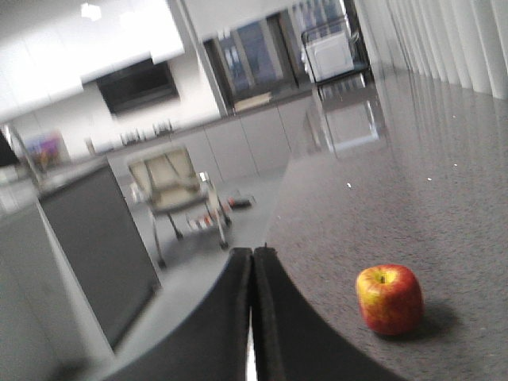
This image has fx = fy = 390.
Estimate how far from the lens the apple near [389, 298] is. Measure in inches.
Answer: 15.6 inches
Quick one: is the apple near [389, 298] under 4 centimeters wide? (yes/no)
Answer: no
